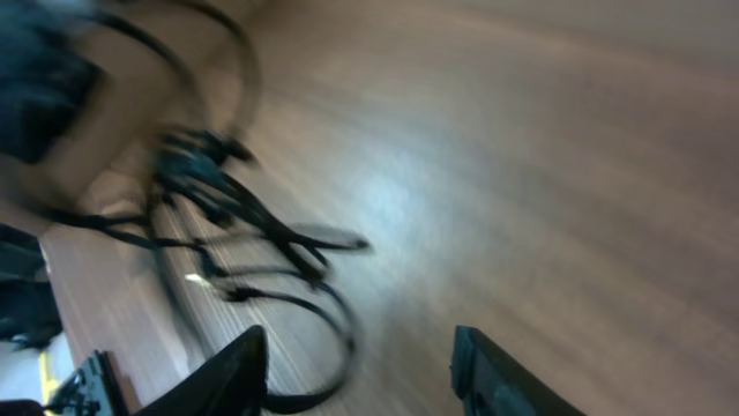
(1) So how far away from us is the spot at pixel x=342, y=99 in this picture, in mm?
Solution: around 586 millimetres
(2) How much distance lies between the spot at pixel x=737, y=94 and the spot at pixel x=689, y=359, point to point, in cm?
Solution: around 26.4 centimetres
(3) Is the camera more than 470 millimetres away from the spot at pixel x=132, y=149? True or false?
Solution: true
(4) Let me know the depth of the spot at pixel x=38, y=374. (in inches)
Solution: around 68.8 inches
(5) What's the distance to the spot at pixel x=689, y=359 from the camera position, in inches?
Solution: around 11.5 inches
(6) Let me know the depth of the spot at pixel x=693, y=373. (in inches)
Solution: around 11.3 inches
